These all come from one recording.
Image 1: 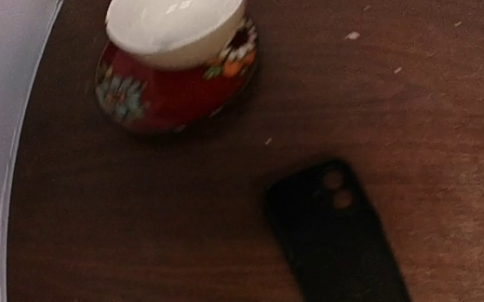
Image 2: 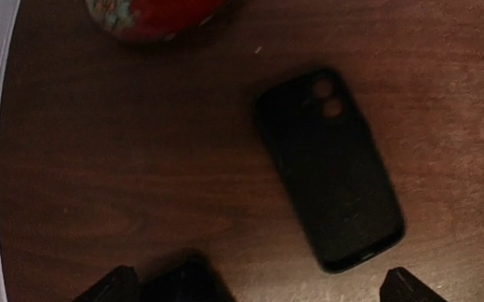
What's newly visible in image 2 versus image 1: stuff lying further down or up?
down
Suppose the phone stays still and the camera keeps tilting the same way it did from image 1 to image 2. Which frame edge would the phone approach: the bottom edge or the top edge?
the top edge
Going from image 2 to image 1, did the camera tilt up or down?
up
